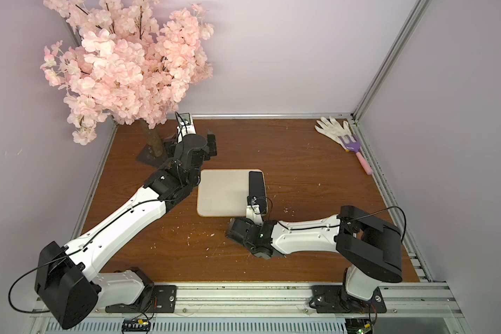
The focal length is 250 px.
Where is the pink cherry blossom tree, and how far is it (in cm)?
(125, 55), 55.8 cm
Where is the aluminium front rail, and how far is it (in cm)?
(195, 298), 76.7 cm
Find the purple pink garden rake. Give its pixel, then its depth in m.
(354, 145), 1.111 m
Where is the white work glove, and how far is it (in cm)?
(330, 129), 117.9 cm
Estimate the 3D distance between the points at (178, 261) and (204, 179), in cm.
30.9
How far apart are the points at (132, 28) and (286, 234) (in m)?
0.704
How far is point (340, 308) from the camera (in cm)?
72.9
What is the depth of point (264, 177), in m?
1.009
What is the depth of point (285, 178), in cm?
101.3
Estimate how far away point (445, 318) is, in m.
0.718
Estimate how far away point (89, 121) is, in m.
0.749
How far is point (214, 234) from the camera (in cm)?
87.8
